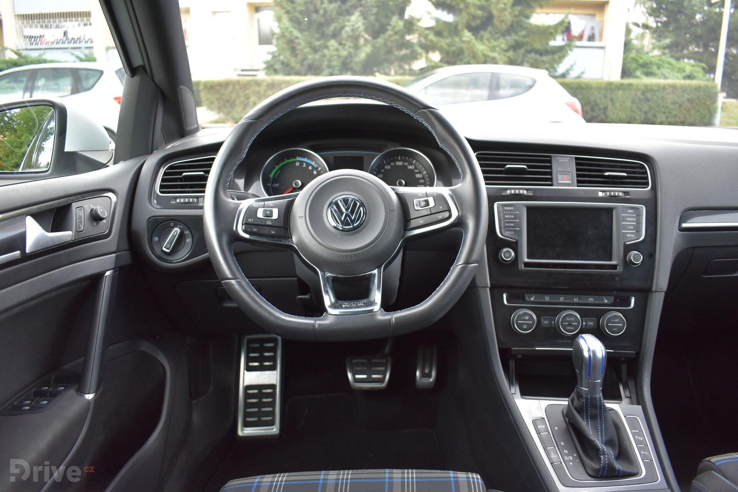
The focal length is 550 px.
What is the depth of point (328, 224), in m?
0.707
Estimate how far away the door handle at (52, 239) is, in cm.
72.9
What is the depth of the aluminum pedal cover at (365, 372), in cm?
118.3
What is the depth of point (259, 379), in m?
1.153
